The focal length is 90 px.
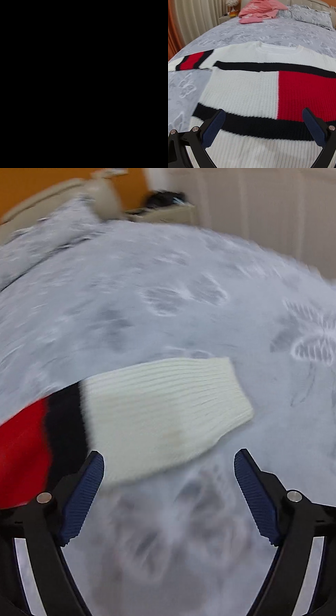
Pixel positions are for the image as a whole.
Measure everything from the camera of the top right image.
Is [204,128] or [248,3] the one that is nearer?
[204,128]

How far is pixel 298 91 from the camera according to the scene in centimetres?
23.4

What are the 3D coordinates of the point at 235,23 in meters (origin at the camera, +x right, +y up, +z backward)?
(-0.199, 0.639, -0.851)

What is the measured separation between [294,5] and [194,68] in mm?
1570

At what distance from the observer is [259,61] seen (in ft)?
1.13

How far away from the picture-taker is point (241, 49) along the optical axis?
41.8 cm

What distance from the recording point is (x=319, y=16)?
82.9cm

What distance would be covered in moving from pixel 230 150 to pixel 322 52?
581 millimetres

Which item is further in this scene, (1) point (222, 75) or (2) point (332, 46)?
(2) point (332, 46)

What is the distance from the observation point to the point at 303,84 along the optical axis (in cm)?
24.7

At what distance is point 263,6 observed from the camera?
0.99 meters

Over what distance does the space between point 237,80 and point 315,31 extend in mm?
925

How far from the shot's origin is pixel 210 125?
8.1cm

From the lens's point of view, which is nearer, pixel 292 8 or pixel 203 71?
pixel 203 71

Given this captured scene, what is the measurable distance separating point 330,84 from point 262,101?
23.2cm

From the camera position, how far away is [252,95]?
244 mm

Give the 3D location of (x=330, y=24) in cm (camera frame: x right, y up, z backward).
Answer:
(111.1, 88.0, -79.6)
